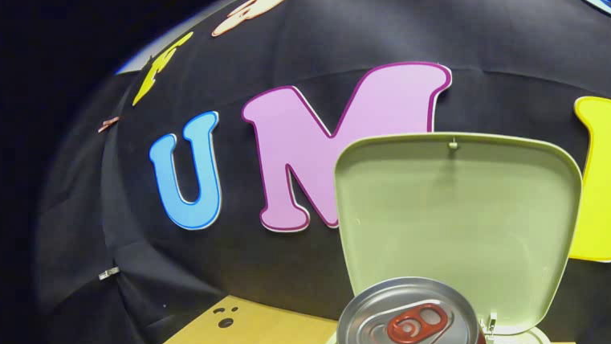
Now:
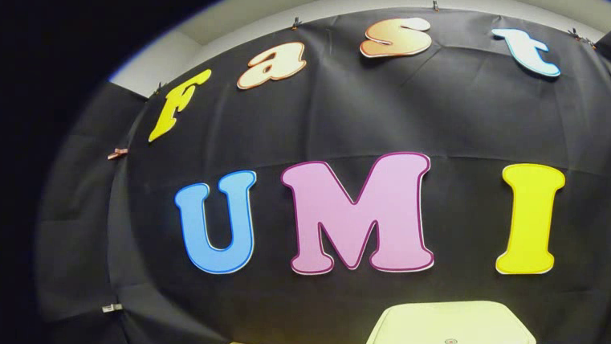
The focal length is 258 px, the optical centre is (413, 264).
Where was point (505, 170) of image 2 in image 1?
[578, 102]
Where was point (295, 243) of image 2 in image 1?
[262, 192]
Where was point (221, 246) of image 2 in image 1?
[192, 199]
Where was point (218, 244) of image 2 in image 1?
[189, 198]
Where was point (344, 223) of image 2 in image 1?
[319, 163]
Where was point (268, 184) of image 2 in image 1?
[230, 123]
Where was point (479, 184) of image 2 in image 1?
[534, 116]
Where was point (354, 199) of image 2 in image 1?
[331, 130]
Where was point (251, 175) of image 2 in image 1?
[213, 116]
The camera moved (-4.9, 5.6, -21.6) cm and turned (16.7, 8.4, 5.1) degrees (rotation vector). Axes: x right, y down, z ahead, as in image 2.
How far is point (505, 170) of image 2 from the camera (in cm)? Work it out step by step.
Match in image 1: (578, 102)
Lens distortion: too large to triangulate
Depth ≈ 52.3 cm
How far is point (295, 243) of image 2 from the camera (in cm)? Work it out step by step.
Match in image 1: (262, 192)
Lens distortion: too large to triangulate
Depth ≈ 61.4 cm
